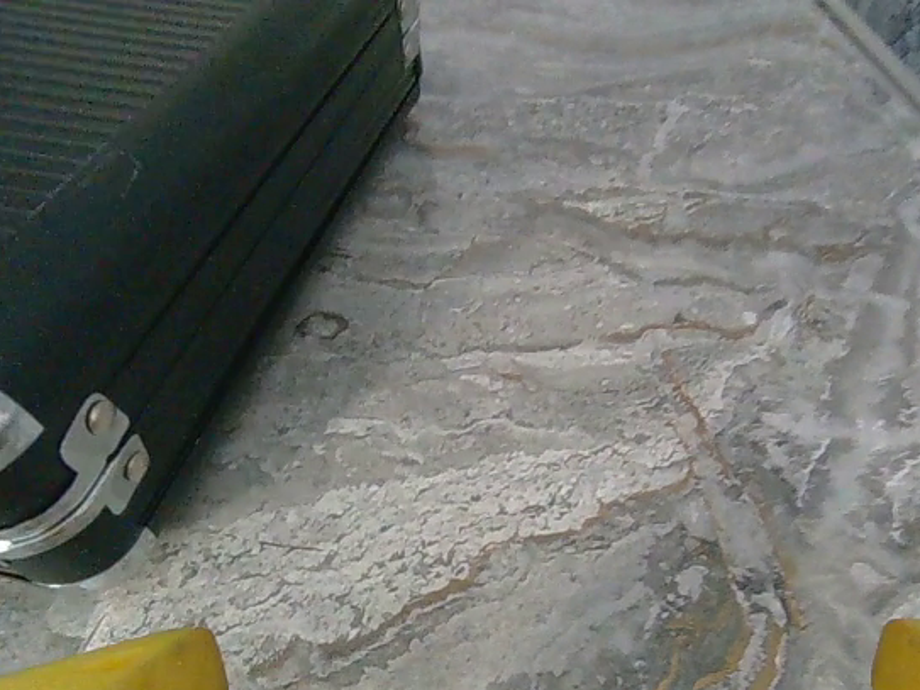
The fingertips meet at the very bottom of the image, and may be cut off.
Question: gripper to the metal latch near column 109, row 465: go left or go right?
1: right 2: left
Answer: 2

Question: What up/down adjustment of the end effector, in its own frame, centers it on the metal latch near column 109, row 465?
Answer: Up: 1.1 cm

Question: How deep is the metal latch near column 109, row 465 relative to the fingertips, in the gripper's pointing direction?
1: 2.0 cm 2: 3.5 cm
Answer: 2

